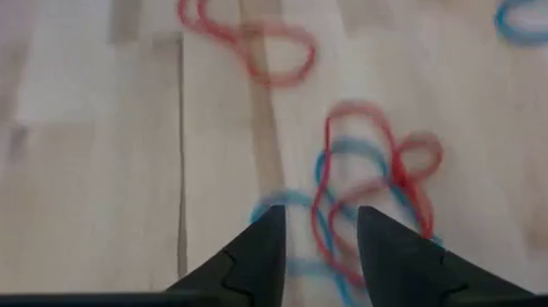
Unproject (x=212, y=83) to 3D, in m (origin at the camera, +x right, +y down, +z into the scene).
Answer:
(-0.030, -0.035, 0.177)

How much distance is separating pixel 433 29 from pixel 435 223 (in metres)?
0.104

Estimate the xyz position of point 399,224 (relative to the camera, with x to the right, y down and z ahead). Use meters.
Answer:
(0.033, 0.018, 0.089)

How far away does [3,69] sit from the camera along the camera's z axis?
197mm

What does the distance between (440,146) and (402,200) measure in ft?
0.102

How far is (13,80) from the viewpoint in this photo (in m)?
0.192

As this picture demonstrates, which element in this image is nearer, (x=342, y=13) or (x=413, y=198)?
(x=413, y=198)

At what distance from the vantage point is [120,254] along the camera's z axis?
0.143m

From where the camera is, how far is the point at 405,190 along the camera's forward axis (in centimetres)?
14.1

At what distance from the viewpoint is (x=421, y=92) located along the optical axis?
6.37 inches

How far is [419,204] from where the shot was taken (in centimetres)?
13.8

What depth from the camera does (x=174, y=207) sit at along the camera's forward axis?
0.150 m

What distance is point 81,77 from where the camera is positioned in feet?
0.618

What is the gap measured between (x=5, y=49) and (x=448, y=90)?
0.782 ft

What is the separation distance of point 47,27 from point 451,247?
0.785 ft

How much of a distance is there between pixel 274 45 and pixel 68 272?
13.9 centimetres

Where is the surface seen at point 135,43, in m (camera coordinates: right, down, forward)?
(-0.075, -0.060, 0.195)

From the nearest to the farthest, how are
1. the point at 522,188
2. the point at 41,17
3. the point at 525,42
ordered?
the point at 522,188 → the point at 525,42 → the point at 41,17

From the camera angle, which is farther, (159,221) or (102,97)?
(102,97)

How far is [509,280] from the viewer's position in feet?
0.400

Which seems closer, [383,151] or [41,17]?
[383,151]

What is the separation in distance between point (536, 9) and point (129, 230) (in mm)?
227

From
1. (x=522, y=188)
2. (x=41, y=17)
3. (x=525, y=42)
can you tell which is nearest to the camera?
(x=522, y=188)
